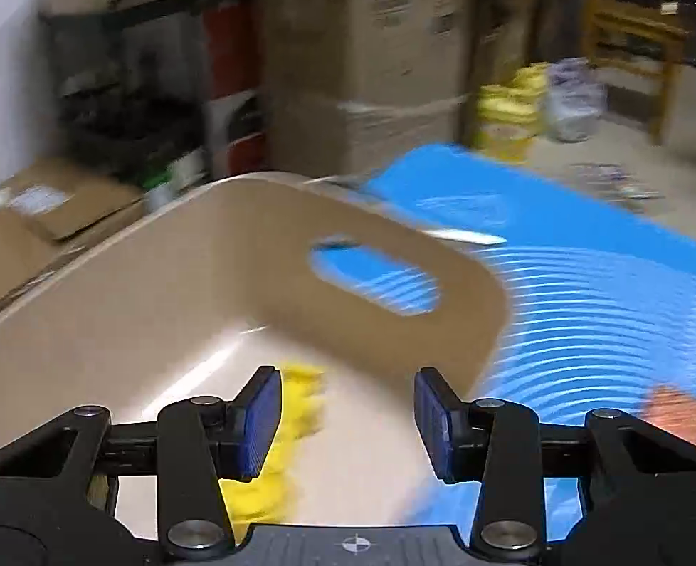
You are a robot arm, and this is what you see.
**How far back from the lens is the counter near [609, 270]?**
43.3 centimeters

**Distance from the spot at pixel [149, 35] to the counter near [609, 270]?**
102.3 centimeters

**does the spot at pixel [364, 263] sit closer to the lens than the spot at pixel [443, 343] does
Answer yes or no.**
No

